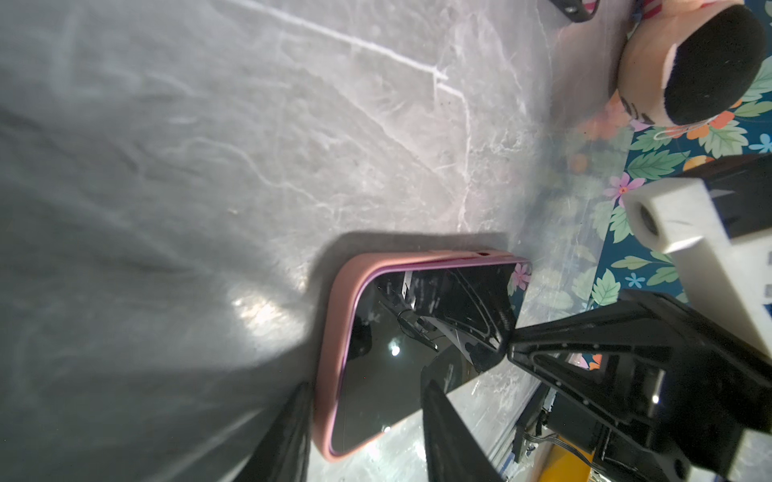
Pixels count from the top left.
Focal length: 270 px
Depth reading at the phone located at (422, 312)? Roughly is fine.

11 centimetres

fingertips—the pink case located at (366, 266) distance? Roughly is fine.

4 centimetres

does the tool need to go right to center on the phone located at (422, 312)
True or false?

true

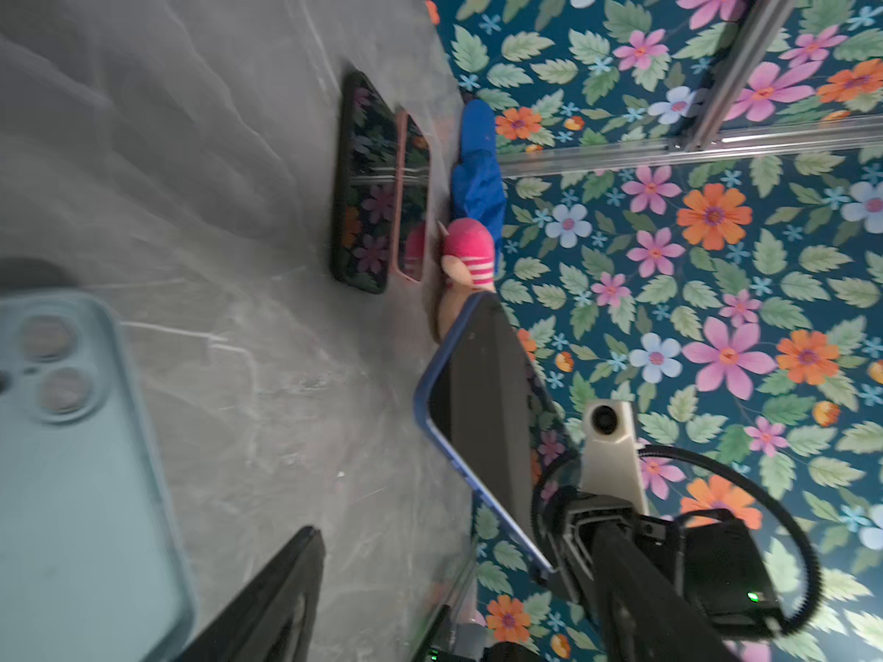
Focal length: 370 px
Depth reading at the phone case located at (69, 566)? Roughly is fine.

13 centimetres

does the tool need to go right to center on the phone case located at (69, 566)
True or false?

false

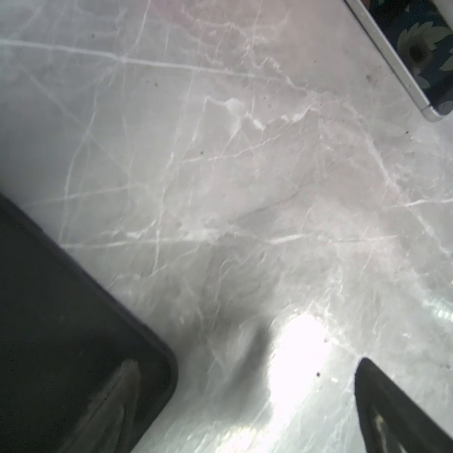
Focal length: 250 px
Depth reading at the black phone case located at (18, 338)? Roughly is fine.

10 centimetres

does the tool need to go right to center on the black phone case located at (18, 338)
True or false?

false

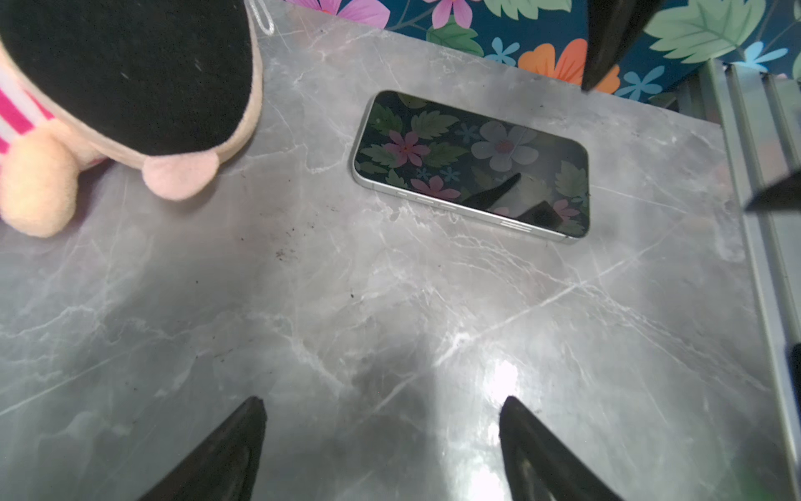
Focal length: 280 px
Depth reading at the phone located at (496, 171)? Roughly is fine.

17 centimetres

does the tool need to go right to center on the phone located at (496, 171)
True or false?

true

